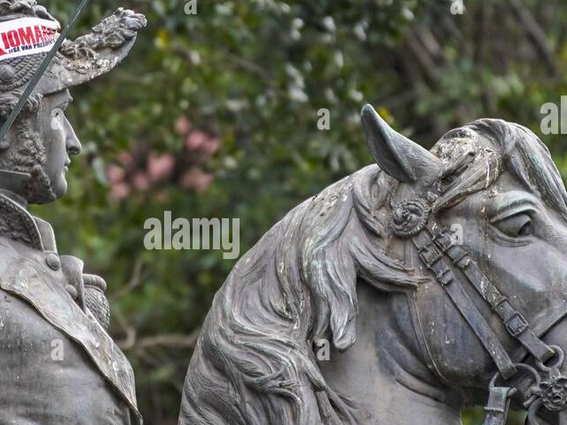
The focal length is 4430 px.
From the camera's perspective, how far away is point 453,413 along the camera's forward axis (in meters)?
11.5

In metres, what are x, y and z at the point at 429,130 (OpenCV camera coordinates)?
(1.00, -0.56, 30.35)

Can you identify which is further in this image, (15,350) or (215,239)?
(215,239)

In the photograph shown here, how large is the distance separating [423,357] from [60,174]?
159 centimetres

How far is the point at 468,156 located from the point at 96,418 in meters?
1.30

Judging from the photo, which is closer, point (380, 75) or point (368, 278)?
point (368, 278)

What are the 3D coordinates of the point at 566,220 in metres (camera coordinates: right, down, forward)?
(0.73, 0.02, 11.45)

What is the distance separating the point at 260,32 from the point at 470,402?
15.2 meters

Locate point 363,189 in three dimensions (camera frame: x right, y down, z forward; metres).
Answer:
(0.21, -0.06, 11.52)

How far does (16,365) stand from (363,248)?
109cm

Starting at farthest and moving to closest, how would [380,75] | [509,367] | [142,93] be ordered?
[380,75] → [142,93] → [509,367]

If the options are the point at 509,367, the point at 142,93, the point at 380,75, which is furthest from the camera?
the point at 380,75

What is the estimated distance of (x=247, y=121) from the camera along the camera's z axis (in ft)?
83.1

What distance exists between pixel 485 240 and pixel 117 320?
16650 mm

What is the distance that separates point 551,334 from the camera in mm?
11099

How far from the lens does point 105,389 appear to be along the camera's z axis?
12018 millimetres

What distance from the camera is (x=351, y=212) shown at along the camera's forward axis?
452 inches

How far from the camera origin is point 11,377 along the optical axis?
11795mm

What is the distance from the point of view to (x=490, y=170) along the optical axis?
37.3 ft

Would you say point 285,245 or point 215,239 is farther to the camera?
point 215,239

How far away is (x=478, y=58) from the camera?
31.2 meters

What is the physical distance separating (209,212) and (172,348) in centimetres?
111

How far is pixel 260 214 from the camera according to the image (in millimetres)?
28225
